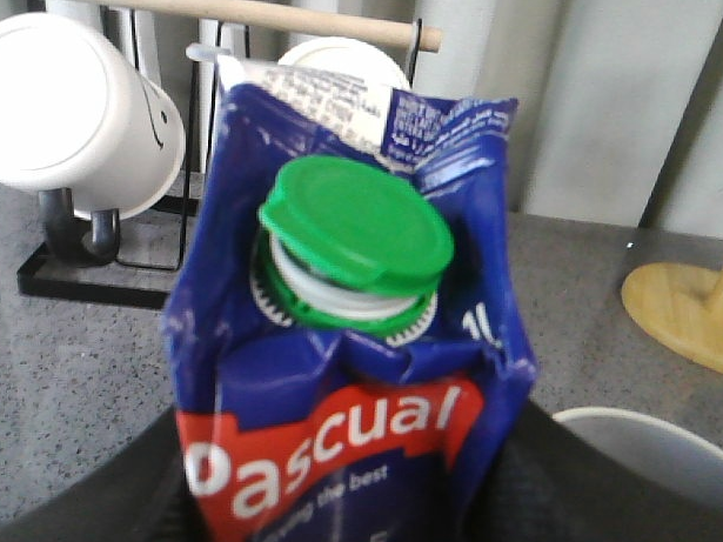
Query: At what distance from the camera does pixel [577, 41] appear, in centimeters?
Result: 47.6 cm.
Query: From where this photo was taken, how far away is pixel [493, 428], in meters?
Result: 0.080 m.
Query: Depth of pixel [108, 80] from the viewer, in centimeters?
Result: 26.7 cm.
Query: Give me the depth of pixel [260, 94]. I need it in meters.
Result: 0.085 m.
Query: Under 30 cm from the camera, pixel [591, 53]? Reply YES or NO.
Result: NO.
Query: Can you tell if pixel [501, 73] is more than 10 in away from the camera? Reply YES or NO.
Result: YES.
